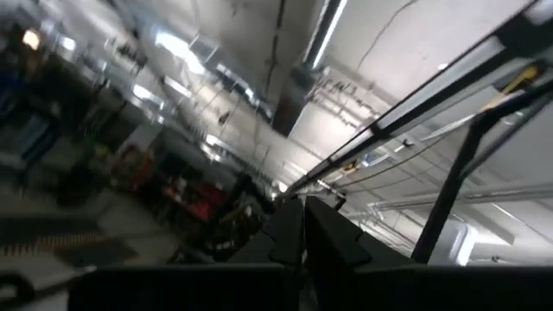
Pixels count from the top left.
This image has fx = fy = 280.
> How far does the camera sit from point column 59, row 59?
351cm
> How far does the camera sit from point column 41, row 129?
342cm
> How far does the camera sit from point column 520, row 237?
319cm
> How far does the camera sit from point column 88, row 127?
384cm
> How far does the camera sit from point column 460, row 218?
327cm
